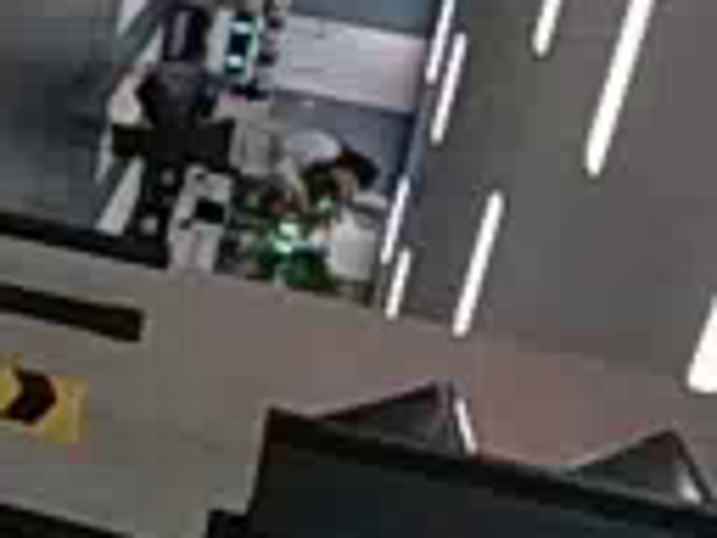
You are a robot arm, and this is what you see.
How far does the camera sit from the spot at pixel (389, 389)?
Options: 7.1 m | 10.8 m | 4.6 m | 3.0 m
3.0 m
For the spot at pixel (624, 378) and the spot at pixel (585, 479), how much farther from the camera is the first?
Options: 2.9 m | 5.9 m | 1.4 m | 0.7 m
1.4 m
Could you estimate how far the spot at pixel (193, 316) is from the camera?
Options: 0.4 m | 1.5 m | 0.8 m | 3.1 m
3.1 m
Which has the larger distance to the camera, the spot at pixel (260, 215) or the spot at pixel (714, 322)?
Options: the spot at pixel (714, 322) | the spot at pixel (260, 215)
the spot at pixel (260, 215)
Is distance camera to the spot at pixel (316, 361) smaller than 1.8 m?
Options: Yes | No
No
